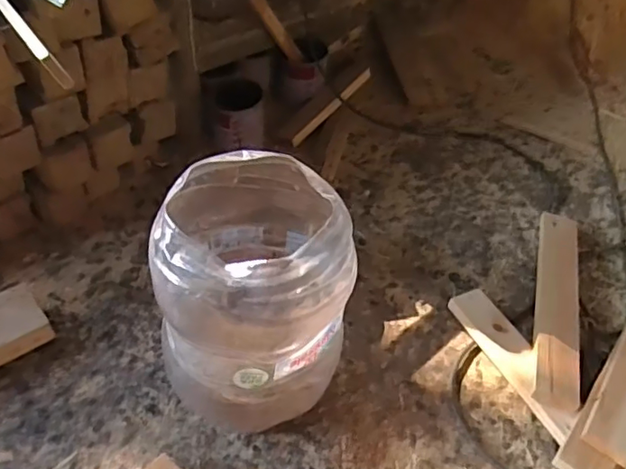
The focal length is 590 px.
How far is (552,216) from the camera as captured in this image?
116.3cm

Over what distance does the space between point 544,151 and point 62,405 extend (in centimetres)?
110.2

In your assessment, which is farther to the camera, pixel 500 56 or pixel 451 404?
pixel 500 56

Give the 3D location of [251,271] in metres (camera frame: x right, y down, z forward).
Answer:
(-0.066, 0.040, 0.625)

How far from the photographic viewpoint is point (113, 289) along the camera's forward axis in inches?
38.55

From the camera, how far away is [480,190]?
4.054ft

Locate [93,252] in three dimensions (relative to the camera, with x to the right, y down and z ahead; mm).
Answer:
(-386, 33, 1034)

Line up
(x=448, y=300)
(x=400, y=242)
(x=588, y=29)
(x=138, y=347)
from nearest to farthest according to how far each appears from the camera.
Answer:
(x=138, y=347)
(x=448, y=300)
(x=400, y=242)
(x=588, y=29)

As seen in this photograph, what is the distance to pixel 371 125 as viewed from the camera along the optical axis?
136.9 cm

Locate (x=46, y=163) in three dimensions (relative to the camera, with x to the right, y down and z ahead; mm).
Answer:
(-447, -119, 986)

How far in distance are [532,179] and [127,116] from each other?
0.843 meters

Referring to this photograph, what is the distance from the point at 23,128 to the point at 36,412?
16.81 inches

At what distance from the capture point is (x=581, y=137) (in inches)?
54.84

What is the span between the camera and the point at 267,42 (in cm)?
126.3

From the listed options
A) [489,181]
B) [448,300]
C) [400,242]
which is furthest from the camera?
[489,181]

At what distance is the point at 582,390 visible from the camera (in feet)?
2.826

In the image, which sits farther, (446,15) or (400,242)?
(446,15)

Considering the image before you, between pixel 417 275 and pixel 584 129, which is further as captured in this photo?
pixel 584 129

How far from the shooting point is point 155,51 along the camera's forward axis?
105.0cm

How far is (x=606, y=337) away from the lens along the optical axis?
0.984 meters

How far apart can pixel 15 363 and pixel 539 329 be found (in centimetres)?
81.5

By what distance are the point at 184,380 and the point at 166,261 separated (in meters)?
0.194

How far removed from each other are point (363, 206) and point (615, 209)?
524 mm
